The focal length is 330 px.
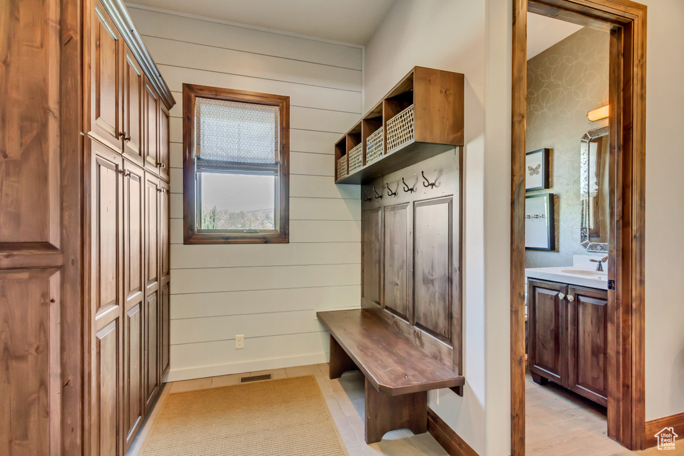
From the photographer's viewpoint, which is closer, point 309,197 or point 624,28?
point 624,28

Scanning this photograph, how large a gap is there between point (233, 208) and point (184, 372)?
1.41 m

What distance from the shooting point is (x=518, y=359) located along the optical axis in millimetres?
1604

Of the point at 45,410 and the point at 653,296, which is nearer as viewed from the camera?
the point at 45,410

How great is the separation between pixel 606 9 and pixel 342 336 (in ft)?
8.07

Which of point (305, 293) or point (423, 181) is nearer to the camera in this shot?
point (423, 181)

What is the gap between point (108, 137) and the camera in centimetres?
145

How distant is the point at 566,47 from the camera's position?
2881 millimetres

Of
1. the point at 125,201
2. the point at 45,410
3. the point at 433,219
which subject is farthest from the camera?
the point at 433,219

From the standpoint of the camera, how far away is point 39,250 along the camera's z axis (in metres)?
1.20

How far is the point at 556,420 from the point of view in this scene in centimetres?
210

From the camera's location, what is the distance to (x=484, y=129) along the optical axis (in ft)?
5.19

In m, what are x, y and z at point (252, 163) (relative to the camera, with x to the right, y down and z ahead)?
(-0.79, -0.56, 2.88)

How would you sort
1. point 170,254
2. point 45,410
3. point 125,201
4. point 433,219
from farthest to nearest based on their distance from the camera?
point 170,254 > point 433,219 > point 125,201 > point 45,410

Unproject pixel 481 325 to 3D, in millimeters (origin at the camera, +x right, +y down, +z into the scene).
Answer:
(676, 473, 1587)

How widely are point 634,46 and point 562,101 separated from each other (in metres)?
1.19

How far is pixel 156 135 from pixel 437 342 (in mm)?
2250

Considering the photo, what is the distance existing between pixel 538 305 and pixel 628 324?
708mm

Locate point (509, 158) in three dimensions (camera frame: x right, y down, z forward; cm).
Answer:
(83, -34, 162)

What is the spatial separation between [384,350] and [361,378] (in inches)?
31.8

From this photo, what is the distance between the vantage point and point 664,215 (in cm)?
190

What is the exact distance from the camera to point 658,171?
188cm

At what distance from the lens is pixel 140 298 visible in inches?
74.1
